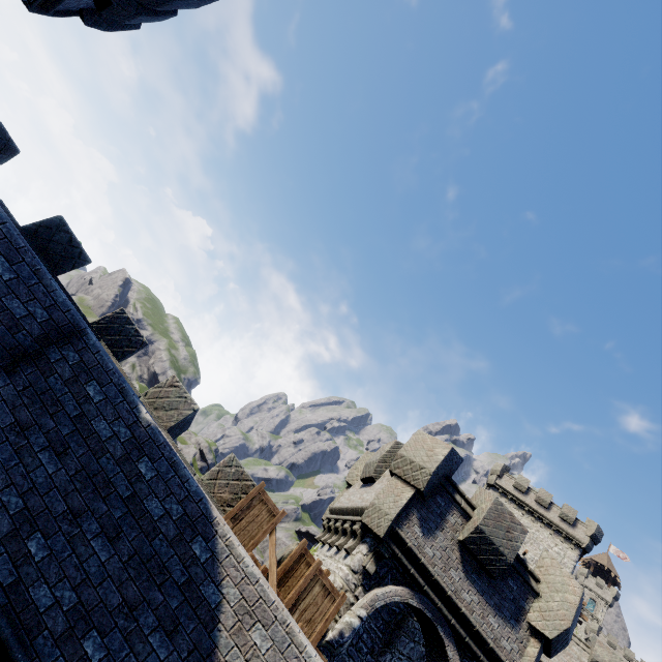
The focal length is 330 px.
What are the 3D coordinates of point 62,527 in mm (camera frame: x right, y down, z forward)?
(-3776, 2757, 4656)

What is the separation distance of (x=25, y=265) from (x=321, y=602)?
31.4 feet

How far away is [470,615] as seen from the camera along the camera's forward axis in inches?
362

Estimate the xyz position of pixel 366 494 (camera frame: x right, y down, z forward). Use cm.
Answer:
(129, 591, 1192)

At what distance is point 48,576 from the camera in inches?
173

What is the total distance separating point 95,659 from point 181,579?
116 centimetres

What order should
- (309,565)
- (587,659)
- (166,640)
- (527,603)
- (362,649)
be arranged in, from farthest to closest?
1. (587,659)
2. (362,649)
3. (527,603)
4. (309,565)
5. (166,640)

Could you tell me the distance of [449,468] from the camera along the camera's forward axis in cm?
1091

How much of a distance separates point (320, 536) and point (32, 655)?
35.4 feet

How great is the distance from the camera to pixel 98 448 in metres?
5.19

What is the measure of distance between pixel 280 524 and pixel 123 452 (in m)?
84.9

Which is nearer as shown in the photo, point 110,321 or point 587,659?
point 110,321

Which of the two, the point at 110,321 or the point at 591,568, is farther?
the point at 591,568

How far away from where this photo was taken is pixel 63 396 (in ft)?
17.7

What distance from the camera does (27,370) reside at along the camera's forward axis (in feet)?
17.8

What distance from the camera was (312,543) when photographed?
220ft

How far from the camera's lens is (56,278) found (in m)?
8.79

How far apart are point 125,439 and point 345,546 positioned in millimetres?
7730

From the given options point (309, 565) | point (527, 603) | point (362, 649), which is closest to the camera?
point (309, 565)

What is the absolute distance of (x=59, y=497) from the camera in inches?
189

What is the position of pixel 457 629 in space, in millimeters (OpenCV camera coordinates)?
(3457, 8142, 9031)

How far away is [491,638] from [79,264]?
1535cm

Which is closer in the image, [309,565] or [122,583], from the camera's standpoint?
[122,583]
